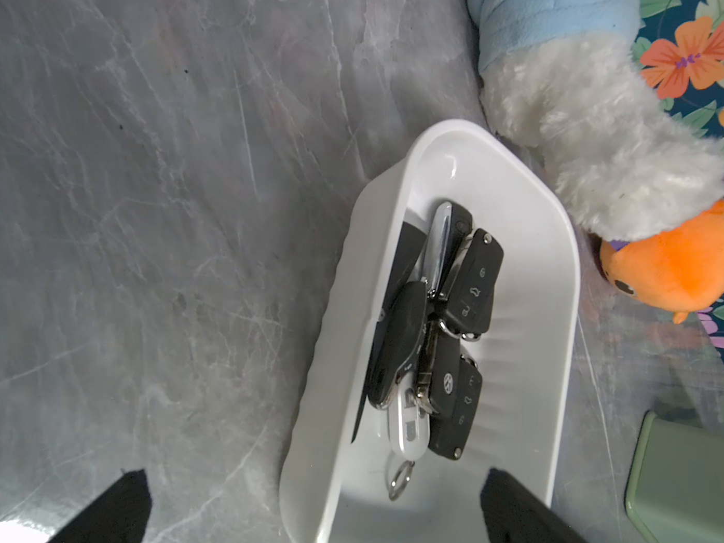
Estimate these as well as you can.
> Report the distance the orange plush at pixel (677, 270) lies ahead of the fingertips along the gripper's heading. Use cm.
22.4
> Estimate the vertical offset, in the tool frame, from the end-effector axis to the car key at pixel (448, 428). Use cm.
down by 9.7
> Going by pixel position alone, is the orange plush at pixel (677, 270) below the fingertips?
no
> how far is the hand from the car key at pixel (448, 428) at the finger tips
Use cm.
17.0
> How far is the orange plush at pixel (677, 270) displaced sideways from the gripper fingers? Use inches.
right by 12.5
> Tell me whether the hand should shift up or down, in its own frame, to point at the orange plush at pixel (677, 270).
down
